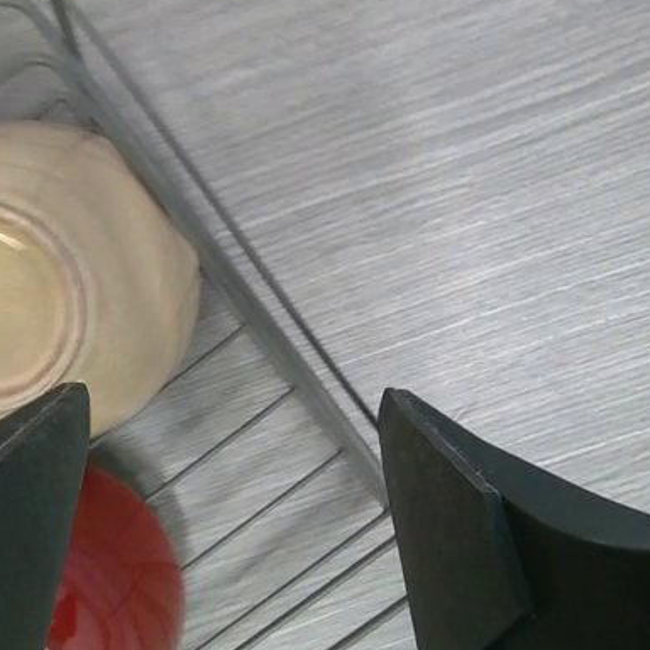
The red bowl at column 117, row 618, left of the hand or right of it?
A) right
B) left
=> B
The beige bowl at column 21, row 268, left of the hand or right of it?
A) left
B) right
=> A
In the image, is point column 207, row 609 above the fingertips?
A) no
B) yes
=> A
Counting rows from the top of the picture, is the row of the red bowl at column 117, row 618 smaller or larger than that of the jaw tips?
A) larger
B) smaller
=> A
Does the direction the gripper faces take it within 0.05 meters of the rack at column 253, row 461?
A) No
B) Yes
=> A
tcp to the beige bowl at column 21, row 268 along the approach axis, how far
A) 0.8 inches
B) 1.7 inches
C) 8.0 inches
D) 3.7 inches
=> B
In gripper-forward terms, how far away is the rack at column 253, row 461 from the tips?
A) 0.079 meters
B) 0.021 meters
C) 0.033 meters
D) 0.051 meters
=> D
